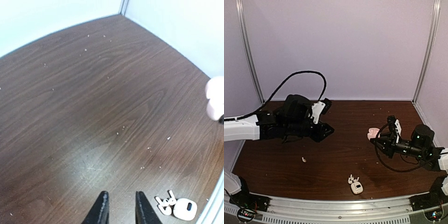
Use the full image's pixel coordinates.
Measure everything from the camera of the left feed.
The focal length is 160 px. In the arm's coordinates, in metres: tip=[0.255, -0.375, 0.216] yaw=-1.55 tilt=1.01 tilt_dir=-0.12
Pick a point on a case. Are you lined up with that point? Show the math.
Case: pixel (185, 208)
Spot straight below the gripper: (99, 202)
Gap right in the image ≈ 0.170 m
Gap up in the image ≈ -0.021 m
Image right, in the arm's axes = (cos(yaw), sin(yaw)) = (cos(-1.55), sin(-1.55)) = (0.021, -1.000)
Image up, in the arm's axes = (-sin(yaw), cos(yaw)) = (1.000, 0.021)
Move = gap right × image right + gap up × image up = 0.170 × (0.021, -1.000) + (-0.021) × (1.000, 0.021) = (-0.017, -0.170) m
Target = tip + move = (0.255, -0.375) + (-0.017, -0.170) = (0.238, -0.545) m
Length of the move = √((-0.017)² + (-0.170)²) = 0.171 m
Lined up (within 0.02 m)? 0.171 ≥ 0.02, so no
